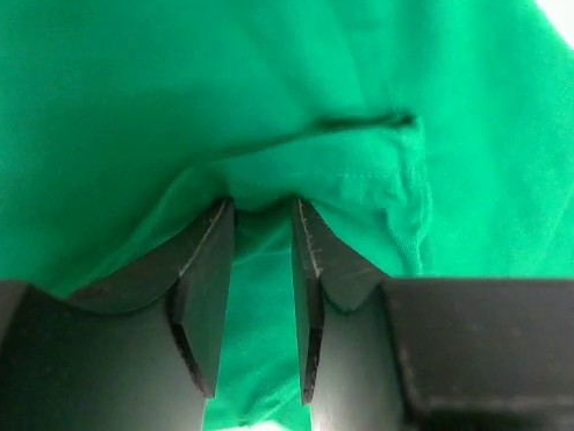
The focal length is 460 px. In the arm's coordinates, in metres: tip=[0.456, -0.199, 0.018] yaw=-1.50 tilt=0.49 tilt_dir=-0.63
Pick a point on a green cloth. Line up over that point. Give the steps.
Green cloth: at (144, 47)
Spot straight below the gripper: (263, 208)
Error right in the picture ≈ -0.029 m
Error up in the picture ≈ 0.053 m
Picture right, in the arm's axes = (cos(yaw), sin(yaw)) = (cos(-1.50), sin(-1.50)) = (0.071, -0.997)
Picture up, in the arm's axes = (-sin(yaw), cos(yaw)) = (0.997, 0.071)
Move = error right × picture right + error up × picture up = -0.029 × (0.071, -0.997) + 0.053 × (0.997, 0.071) = (0.051, 0.033) m
Target = tip + move = (0.456, -0.199) + (0.051, 0.033) = (0.507, -0.166) m
Distance to move = √(0.051² + 0.033²) = 0.061 m
Lined up already (within 0.02 m)? 0.061 ≥ 0.02, so no
